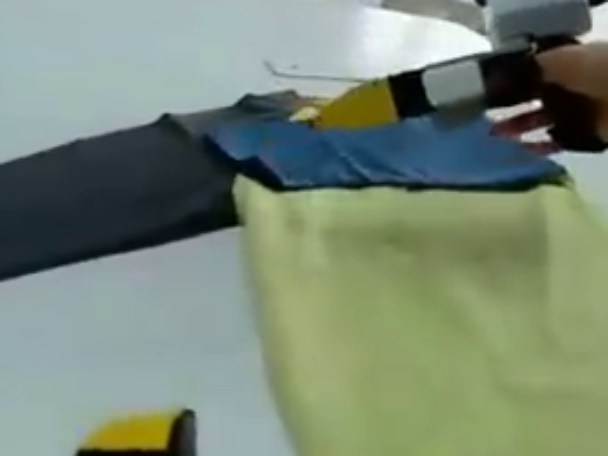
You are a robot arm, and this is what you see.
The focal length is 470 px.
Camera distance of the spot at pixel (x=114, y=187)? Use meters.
0.283
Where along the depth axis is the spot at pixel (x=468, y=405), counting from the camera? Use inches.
7.4
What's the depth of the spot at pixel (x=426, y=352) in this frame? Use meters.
0.214
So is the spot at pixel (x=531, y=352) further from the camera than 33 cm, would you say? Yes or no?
No
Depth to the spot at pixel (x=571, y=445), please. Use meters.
0.172
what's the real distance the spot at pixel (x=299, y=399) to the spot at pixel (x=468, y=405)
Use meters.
0.075
